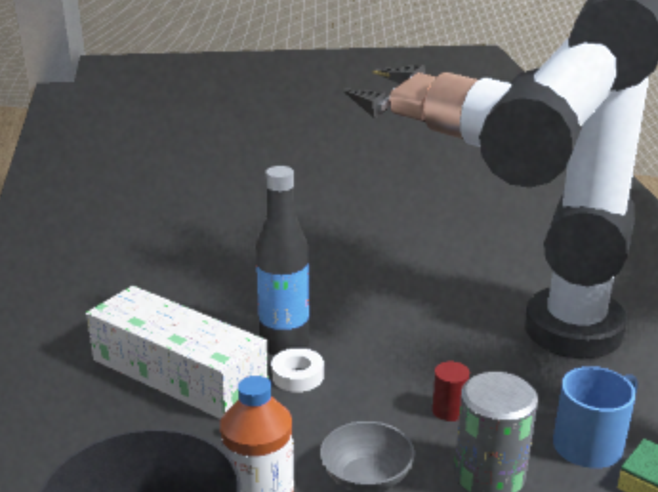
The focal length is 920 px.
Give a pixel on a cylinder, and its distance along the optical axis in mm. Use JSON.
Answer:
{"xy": [449, 389], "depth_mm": 993}

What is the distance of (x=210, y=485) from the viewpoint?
0.865m

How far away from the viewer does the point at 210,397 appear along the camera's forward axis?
1013 mm

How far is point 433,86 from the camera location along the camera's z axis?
1.022 m

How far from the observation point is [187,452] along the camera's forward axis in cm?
86.3

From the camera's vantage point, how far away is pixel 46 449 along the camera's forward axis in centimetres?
97.8

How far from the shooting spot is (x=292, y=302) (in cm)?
108.9

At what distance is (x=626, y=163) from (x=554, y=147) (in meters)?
0.145

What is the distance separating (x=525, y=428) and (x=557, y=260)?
27.4 centimetres

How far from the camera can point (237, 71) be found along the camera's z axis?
6.786 feet

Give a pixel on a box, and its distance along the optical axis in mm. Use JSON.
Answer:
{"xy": [176, 349], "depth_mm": 1018}

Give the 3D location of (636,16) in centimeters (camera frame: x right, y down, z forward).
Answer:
(30.9, -23.1, 92.4)

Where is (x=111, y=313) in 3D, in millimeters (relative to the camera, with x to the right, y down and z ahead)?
(-250, 79, 1082)

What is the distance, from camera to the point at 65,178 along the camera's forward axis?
61.81 inches
